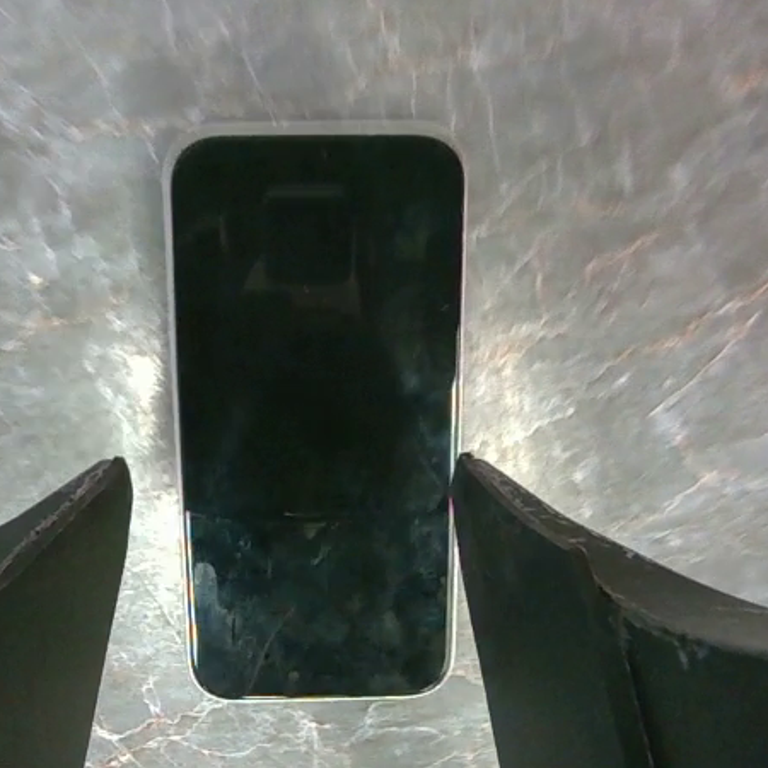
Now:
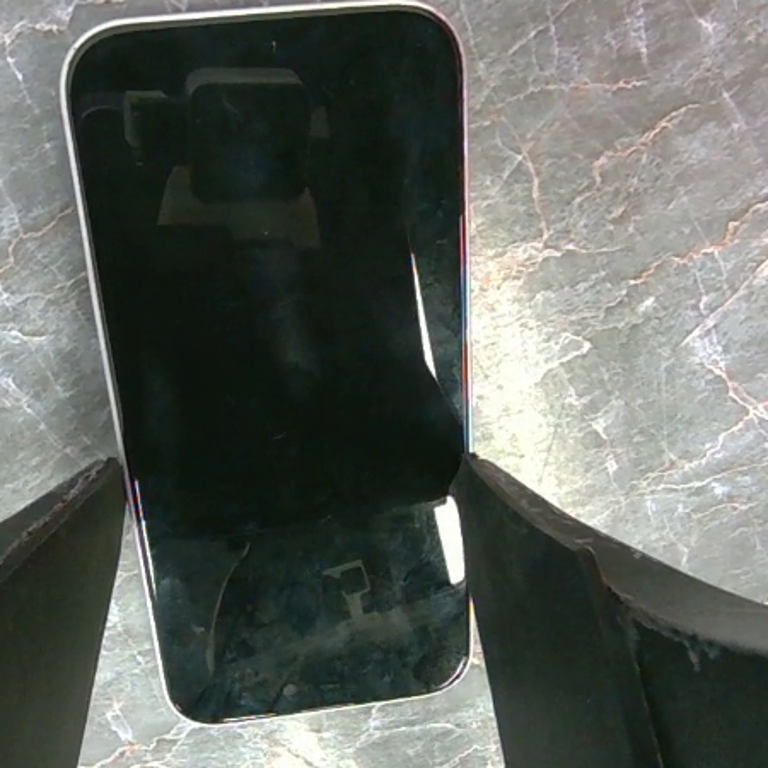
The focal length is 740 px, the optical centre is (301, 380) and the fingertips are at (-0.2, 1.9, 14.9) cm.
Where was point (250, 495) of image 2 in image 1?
[276, 498]
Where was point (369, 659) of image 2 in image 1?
[363, 655]
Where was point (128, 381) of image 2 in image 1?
[190, 400]
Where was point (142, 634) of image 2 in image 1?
[180, 614]
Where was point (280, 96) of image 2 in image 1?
[329, 194]
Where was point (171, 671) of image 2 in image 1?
[197, 648]
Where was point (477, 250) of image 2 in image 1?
[486, 324]
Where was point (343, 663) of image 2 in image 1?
[341, 656]
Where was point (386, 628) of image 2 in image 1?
[380, 629]
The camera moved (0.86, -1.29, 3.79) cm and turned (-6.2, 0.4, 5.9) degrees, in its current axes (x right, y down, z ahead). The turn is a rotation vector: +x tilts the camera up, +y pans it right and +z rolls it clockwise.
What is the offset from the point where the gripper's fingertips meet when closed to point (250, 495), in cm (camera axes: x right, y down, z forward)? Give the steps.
Same point in image 1: (276, 498)
Lens distortion: small
Without the rotation = (276, 498) rotated by (6.2, -0.4, -5.9) degrees = (279, 419)
Disparity in y = 419 - 495 = -76 px
Pixels from centre = 419 - 380 = 39 px
Depth = (focal length × move down - pixels from centre × move ahead) / disparity = (740 × (-1.29) - 39 × 3.79) / (-76) = (-954.6 - 147.81) / (-76) = -1102.41 / (-76) = 14.5 cm
Right of the camera = (x - centre x) × depth / focal length = (250 - 301) × 14.5 / 740 = -1.0 cm
Down from the camera = (y - centre y) × depth / focal length = (495 - 380) × 14.5 / 740 = 2.3 cm
Offset = (right, down, depth) - fingertips = (-1.0, 2.3, 14.5) - (-0.2, 1.9, 14.9) = (-0.8, 0.4, -0.4) cm
Between the fingers? yes
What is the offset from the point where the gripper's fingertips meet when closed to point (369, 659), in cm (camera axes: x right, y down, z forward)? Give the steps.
Same point in image 1: (363, 655)
Lens distortion: small
Without the rotation = (363, 655) rotated by (6.2, -0.4, -5.9) degrees = (379, 560)
Disparity in y = 560 - 659 = -99 px
Pixels from centre = 560 - 380 = 180 px
Depth = (focal length × move down - pixels from centre × move ahead) / disparity = (740 × (-1.29) - 180 × 3.79) / (-99) = (-954.6 - 682.2) / (-99) = -1636.8 / (-99) = 16.5 cm
Right of the camera = (x - centre x) × depth / focal length = (369 - 301) × 16.5 / 740 = 1.5 cm
Down from the camera = (y - centre y) × depth / focal length = (659 - 380) × 16.5 / 740 = 6.2 cm
Offset = (right, down, depth) - fingertips = (1.5, 6.2, 16.5) - (-0.2, 1.9, 14.9) = (1.7, 4.3, 1.6) cm
Between the fingers? no
